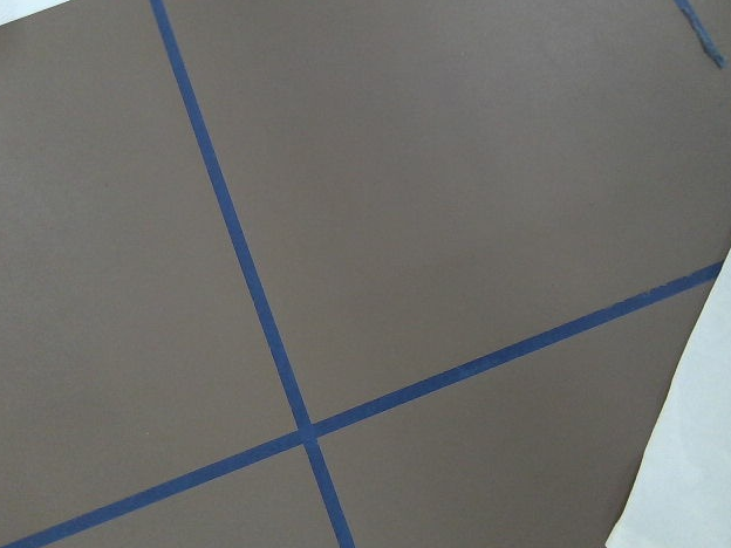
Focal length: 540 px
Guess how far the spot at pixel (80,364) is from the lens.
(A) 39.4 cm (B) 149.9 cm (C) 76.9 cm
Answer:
A
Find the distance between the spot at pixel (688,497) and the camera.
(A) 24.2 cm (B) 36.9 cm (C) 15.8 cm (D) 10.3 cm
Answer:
B
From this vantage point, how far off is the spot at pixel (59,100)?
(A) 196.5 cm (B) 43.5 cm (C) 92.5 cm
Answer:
B
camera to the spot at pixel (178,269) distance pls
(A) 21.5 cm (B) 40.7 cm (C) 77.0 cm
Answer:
B
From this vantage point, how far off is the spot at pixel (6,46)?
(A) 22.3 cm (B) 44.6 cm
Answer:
B
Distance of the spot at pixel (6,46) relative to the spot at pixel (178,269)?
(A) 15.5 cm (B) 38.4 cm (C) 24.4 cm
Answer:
C
